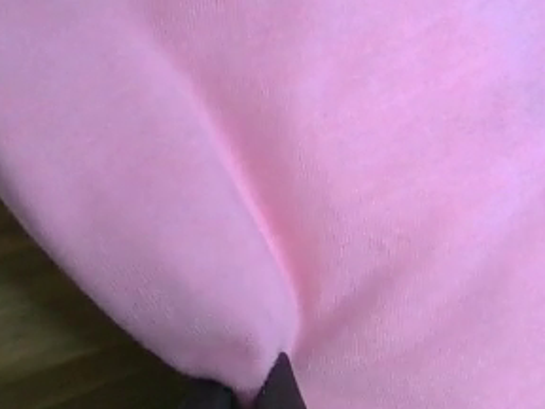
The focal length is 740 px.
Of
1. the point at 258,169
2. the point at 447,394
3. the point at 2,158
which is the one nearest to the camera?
the point at 2,158

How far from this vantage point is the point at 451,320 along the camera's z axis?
0.511ft

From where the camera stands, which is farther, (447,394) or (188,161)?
(447,394)

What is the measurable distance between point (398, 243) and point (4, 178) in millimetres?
76

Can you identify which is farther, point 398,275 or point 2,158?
point 398,275

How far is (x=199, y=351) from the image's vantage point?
0.420ft

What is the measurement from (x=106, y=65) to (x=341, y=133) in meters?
0.046

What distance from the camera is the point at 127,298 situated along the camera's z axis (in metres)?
0.123

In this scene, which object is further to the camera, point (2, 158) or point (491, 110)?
point (491, 110)

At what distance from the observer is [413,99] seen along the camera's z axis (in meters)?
0.150

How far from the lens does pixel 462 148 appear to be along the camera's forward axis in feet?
0.513

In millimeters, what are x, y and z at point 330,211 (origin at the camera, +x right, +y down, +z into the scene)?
(11, 1, 142)

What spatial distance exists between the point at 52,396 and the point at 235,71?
0.068 meters

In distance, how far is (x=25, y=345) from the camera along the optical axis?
0.130m

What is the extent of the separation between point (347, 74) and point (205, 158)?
0.033m

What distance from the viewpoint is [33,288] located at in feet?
0.425

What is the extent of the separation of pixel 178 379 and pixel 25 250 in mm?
41

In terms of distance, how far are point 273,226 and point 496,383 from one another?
2.58 inches

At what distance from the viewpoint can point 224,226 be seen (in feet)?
0.428

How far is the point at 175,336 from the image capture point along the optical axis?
127 mm

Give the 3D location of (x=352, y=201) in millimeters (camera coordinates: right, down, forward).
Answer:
(16, 0, 144)

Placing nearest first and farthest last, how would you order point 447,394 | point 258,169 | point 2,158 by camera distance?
point 2,158 < point 258,169 < point 447,394

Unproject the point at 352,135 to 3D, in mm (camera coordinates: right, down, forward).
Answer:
(15, -13, 144)
